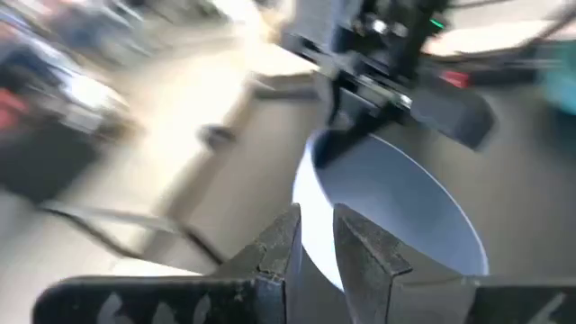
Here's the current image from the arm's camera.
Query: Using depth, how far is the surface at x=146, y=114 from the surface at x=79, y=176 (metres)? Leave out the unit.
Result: 0.78
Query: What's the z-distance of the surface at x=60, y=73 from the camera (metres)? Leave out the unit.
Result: 2.82
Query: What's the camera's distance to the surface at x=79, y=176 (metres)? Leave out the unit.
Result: 2.37
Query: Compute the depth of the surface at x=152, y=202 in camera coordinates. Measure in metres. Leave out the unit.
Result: 1.89
